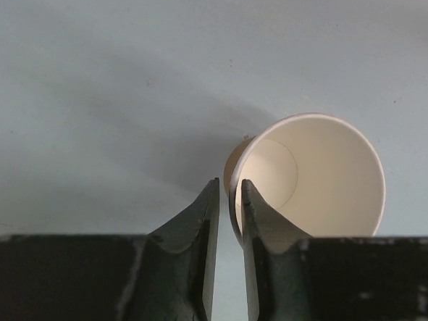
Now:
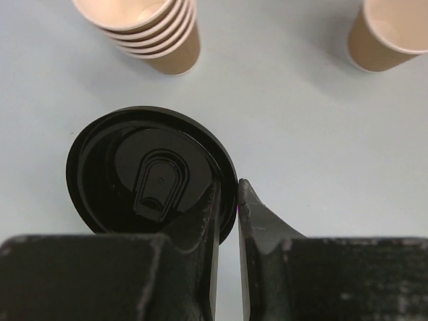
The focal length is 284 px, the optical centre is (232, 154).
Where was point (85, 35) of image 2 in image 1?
out of view
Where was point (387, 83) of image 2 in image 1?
hidden
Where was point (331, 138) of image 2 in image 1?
[224, 312]
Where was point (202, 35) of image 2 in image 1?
out of view
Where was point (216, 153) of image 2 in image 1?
moved
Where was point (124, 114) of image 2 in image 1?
moved
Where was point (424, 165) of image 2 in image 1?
hidden
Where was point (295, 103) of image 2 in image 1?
hidden
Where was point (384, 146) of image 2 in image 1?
hidden
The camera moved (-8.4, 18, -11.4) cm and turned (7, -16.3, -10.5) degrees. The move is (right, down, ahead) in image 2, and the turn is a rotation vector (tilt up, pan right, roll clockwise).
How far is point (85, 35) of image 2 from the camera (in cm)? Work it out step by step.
Match in image 1: out of view, so can't triangulate
Depth by eye: about 35.7 cm
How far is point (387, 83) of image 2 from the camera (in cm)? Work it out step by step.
Match in image 1: hidden, so can't triangulate
Depth by eye: about 32.4 cm
